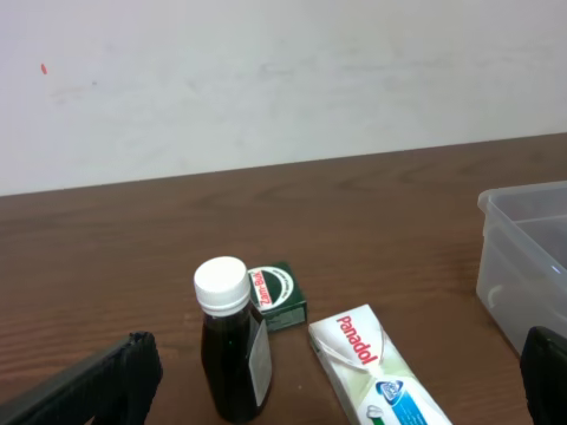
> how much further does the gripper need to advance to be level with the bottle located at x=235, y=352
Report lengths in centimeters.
~9.1 centimeters
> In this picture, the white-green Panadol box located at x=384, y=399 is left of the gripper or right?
right
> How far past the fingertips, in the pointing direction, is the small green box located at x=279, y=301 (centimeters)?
~17.9 centimeters
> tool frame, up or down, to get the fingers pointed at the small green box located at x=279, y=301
down
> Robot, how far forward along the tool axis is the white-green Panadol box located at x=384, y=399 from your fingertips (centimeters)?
~8.7 centimeters
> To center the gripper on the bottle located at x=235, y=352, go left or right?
left
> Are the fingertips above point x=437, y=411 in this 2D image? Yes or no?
yes
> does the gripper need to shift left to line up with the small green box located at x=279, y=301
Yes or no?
yes
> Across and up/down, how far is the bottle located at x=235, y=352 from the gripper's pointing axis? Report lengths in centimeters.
5.4 centimeters to the left, then 9.6 centimeters down
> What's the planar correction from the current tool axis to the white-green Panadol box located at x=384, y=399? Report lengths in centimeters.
3.2 centimeters to the right, then 13.0 centimeters down
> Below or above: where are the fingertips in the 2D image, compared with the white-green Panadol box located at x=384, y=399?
above
